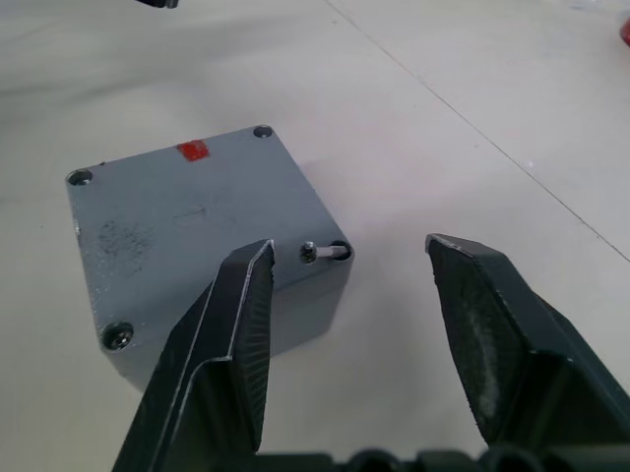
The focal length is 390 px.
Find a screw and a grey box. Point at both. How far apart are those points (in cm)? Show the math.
Screw: pixel (338, 251), depth: about 11.7 cm
Grey box: pixel (160, 215), depth: about 12.3 cm
Gap in the image plane: about 5.7 cm
Depth gap = 12.3 - 11.7 = 0.6 cm
Distance = sqrt(gap in the image plane^2 + depth gap^2) = sqrt(5.7^2 + 0.6^2) = 5.7 cm
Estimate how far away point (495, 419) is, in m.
0.067
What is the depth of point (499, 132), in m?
0.257
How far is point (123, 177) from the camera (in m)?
0.130
